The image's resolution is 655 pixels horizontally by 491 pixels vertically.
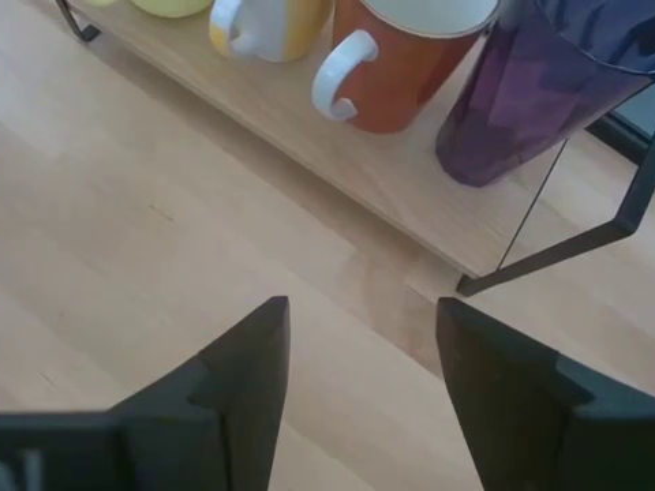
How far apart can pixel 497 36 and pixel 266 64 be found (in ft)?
0.604

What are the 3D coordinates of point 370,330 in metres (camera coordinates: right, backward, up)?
(0.034, -0.348, -0.067)

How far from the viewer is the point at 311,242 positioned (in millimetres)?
363

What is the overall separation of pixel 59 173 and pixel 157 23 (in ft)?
0.472

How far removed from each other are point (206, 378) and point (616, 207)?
0.454 metres

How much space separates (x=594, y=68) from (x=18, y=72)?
0.427 metres

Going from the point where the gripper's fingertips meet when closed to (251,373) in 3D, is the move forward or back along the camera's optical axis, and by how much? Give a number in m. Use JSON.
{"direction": "back", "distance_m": 0.041}

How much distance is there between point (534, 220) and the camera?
1.293 feet

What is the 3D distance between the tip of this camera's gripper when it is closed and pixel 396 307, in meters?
0.253

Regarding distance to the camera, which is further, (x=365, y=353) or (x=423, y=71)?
(x=365, y=353)

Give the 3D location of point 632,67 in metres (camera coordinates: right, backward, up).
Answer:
(0.172, -0.245, 0.100)

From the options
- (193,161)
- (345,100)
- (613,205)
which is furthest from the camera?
(613,205)

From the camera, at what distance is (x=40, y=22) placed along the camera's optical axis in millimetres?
387

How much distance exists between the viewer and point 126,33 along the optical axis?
345 mm

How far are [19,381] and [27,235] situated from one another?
108mm

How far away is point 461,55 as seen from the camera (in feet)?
0.882

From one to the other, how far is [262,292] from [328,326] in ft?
0.190

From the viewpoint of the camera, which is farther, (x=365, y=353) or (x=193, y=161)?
(x=193, y=161)

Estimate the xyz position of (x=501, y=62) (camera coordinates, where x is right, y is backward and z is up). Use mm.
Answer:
(97, -244, 102)

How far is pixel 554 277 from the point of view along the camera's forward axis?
0.381 metres

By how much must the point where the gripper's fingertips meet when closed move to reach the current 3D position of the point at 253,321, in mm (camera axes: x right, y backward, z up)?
(-26, 21, 4)

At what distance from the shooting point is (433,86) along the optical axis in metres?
0.294

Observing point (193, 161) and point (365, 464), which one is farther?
point (193, 161)

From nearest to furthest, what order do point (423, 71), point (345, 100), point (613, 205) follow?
point (423, 71) → point (345, 100) → point (613, 205)

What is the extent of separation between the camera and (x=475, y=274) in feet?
1.073

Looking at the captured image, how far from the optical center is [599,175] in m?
0.417

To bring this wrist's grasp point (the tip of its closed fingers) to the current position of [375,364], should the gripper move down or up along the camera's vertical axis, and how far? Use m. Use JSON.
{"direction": "down", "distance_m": 0.074}
